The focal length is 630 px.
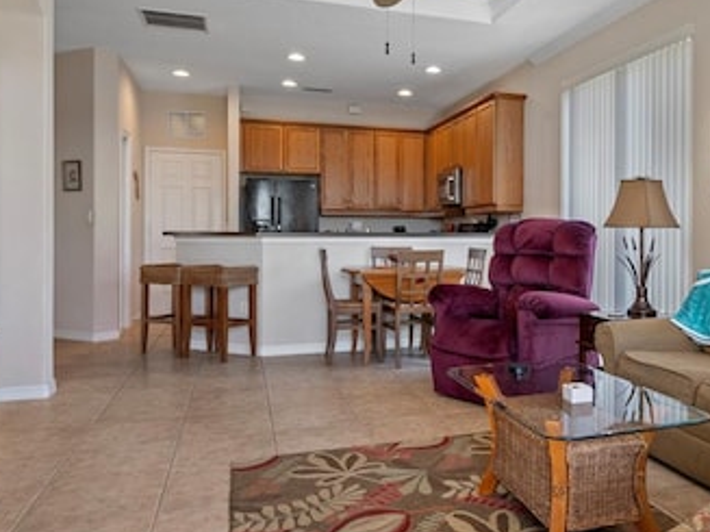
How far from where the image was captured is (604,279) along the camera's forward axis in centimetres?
477

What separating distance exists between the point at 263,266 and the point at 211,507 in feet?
10.5

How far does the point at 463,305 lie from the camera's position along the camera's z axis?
4.27m

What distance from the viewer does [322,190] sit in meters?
8.25

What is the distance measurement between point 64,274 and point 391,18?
3938 mm

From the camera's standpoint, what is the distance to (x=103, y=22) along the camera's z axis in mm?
5512

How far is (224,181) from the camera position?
8319mm

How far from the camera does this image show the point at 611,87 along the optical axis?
4.51 meters

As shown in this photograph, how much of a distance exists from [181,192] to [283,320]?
10.5 ft

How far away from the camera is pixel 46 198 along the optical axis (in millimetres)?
4498

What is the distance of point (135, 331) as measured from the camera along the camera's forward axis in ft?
24.2

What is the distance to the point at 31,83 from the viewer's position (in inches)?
175

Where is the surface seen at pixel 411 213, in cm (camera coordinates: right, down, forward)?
(79, -71, 854)

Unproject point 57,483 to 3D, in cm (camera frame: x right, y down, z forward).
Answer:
(-122, 91, 311)

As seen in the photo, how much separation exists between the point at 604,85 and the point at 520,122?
1.43 m

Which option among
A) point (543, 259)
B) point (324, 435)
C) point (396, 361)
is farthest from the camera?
point (396, 361)

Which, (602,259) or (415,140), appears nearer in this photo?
(602,259)

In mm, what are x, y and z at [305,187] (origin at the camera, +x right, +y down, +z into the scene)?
(-570, -999, 8226)

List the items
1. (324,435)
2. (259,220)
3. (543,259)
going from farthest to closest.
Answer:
(259,220) → (543,259) → (324,435)

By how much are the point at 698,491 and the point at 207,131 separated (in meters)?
7.18

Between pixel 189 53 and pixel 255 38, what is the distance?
95 cm

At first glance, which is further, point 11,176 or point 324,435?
point 11,176

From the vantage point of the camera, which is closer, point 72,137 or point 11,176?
point 11,176
